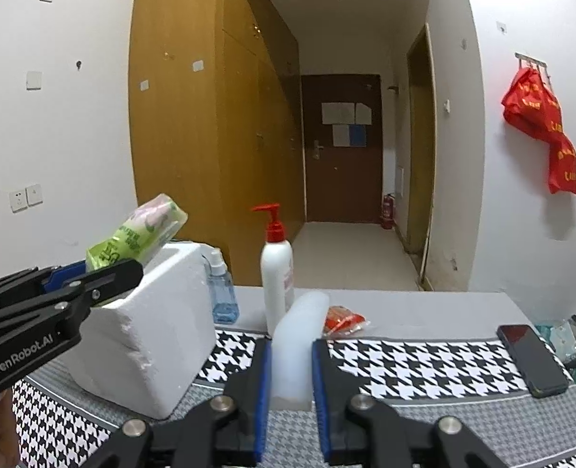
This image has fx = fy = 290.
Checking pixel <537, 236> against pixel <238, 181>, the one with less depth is pixel <537, 236>.
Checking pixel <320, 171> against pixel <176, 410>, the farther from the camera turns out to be pixel <320, 171>.
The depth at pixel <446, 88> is 1.5 m.
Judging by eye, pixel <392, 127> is 3.5 m from the camera.
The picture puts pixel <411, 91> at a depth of 2.4 m.
